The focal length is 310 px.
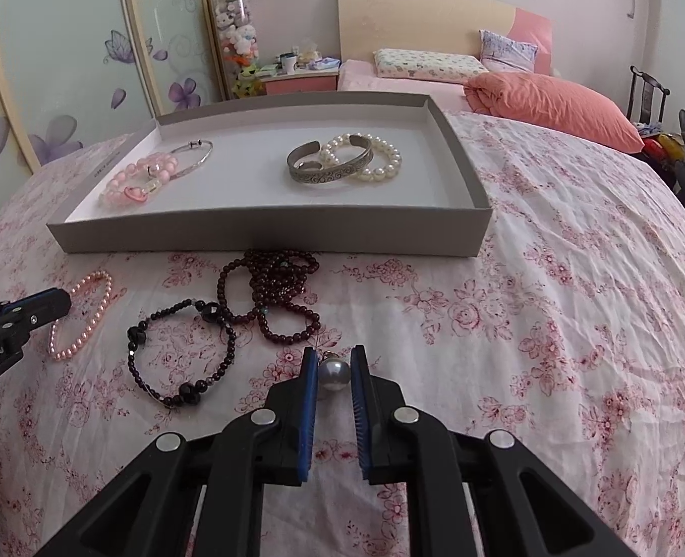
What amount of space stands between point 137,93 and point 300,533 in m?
1.677

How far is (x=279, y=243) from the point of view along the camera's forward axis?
0.168 metres

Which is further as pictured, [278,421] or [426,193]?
[426,193]

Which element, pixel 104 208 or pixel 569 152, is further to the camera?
pixel 569 152

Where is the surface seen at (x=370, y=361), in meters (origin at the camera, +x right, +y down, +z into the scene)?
(0.012, 0.036, 0.132)

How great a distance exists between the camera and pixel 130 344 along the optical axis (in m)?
0.132

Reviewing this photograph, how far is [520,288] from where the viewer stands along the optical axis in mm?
152

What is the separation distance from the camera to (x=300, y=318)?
14.8 centimetres

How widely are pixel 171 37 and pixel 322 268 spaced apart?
1.894 metres

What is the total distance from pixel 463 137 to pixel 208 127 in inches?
11.04

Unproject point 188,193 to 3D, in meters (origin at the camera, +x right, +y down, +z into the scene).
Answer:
(-0.124, -0.069, 0.225)

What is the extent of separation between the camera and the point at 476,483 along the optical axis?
58 millimetres

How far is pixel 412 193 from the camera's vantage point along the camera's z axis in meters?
0.207

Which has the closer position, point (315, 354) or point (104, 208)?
point (315, 354)

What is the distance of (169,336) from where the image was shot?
0.142 meters

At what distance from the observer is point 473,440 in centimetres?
6.7

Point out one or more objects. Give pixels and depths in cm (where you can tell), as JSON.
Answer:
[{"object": "peach pearl bracelet", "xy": [82, 314]}, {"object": "orange pillow", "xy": [557, 101], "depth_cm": 76.0}, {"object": "dark red bead string", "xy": [274, 288]}, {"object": "black bead bracelet", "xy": [179, 348]}, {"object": "grey shallow box", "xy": [264, 240], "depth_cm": 16.7}, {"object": "silver cuff", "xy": [329, 165], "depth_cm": 22.4}]

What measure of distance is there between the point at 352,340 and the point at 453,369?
0.048 m
